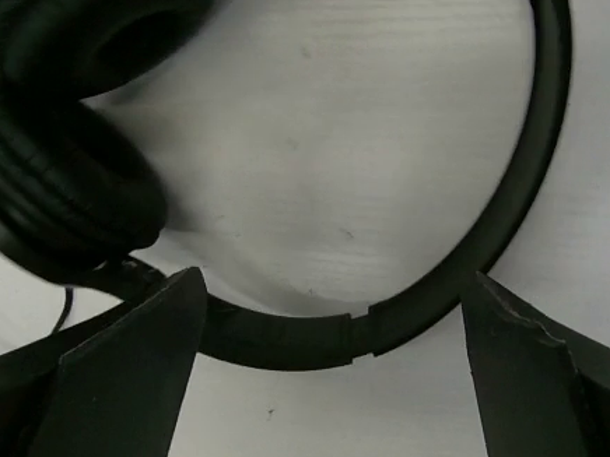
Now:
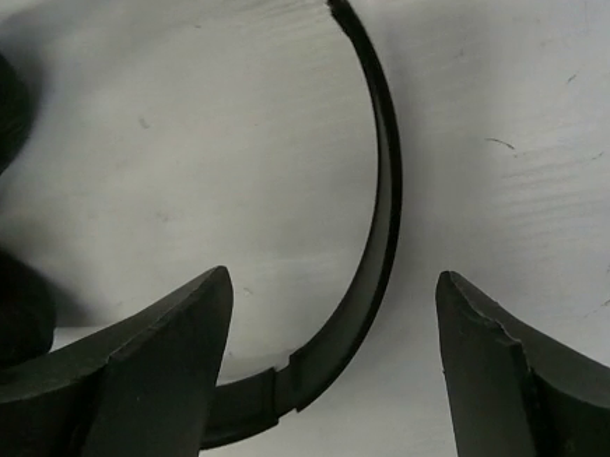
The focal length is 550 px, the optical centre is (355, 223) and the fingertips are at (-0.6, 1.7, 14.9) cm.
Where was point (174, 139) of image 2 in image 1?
[328, 74]
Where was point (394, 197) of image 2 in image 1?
[536, 175]
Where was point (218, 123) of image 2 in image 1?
[375, 71]
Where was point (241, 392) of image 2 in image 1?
[316, 328]
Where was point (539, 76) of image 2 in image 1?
out of view
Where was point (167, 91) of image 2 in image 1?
[337, 29]
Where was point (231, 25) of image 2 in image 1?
out of view
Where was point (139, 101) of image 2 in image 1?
[308, 31]
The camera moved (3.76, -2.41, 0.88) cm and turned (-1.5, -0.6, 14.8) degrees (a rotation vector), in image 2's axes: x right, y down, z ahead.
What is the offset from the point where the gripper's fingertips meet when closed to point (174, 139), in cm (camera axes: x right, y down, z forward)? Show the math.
Same point in image 1: (328, 74)
Lens distortion: small
Corrected for the turn = (328, 74) rotated by (1.5, 0.6, -14.8) degrees = (294, 70)
Disparity in x = 294 - 174 = 120 px
Pixels from centre = 294 - 355 = -61 px
Depth = (focal length * move right - pixels from centre * move ahead) / disparity = (550 * 3.76 - (-61) * 0.88) / 120 = (2068 - (-53.68)) / 120 = 2121.68 / 120 = 17.7 cm
Right of the camera = (x - centre x) * depth / focal length = (174 - 355) * 17.7 / 550 = -5.8 cm
Down from the camera = (y - centre y) * depth / focal length = (139 - 223) * 17.7 / 550 = -2.7 cm
From the fingertips = (right, down, depth) - fingertips = (-5.8, -2.7, 17.7) - (-0.6, 1.7, 14.9) = (-5.2, -4.4, 2.8) cm
Would the fingertips close on that exact spot? no
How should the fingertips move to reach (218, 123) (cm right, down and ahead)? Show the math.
Same point in image 1: (375, 71)
Lens distortion: small
Corrected for the turn = (375, 71) rotated by (1.5, 0.6, -14.8) degrees = (339, 55)
Disparity in x = 339 - 218 = 121 px
Pixels from centre = 339 - 355 = -16 px
Depth = (focal length * move right - pixels from centre * move ahead) / disparity = (550 * 3.76 - (-16) * 0.88) / 121 = (2068 - (-14.08)) / 121 = 2082.08 / 121 = 17.2 cm
Right of the camera = (x - centre x) * depth / focal length = (218 - 355) * 17.2 / 550 = -4.3 cm
Down from the camera = (y - centre y) * depth / focal length = (123 - 223) * 17.2 / 550 = -3.1 cm
From the fingertips = (right, down, depth) - fingertips = (-4.3, -3.1, 17.2) - (-0.6, 1.7, 14.9) = (-3.7, -4.8, 2.3) cm
Would the fingertips close on that exact spot? no
